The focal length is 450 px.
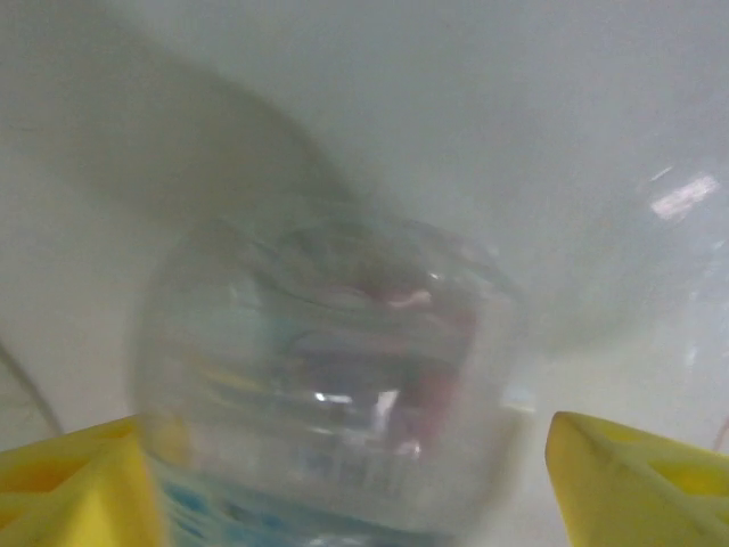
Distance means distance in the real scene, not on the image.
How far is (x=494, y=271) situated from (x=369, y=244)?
2.6cm

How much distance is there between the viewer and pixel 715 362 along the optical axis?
97mm

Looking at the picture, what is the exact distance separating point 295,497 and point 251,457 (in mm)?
17

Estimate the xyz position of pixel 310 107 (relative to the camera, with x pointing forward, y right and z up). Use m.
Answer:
(0.078, -0.009, 0.029)

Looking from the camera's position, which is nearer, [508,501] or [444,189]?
[444,189]

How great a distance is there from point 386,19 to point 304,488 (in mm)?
110

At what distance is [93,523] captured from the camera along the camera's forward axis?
6.4cm

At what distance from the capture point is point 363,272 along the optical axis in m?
0.095

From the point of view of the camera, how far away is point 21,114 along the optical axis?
0.085m

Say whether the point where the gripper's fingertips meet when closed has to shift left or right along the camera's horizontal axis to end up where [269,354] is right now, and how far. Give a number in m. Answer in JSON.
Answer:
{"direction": "left", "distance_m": 0.023}

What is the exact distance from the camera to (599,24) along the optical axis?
0.219 ft

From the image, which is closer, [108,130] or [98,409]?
[108,130]

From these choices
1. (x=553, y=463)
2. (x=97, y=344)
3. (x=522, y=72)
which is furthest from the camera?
(x=97, y=344)

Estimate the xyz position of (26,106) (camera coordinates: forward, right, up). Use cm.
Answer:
(8.4, -6.4, 3.2)

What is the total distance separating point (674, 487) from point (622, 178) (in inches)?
1.96

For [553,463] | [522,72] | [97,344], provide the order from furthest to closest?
[97,344], [553,463], [522,72]

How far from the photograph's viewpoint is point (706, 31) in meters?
0.066

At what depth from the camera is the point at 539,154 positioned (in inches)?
3.07

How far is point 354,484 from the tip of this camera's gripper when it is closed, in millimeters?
34

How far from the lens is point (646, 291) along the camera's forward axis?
0.090 meters

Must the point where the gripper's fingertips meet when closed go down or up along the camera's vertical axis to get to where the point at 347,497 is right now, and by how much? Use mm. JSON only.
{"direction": "down", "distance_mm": 27}

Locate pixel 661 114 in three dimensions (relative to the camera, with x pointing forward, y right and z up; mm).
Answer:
(72, 49, 26)

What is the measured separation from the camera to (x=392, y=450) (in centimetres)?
11.5

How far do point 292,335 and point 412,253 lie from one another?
0.034 m

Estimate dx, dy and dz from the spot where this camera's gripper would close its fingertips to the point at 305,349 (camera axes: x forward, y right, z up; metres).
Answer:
(0.009, -0.014, 0.016)

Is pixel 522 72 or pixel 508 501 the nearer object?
pixel 522 72
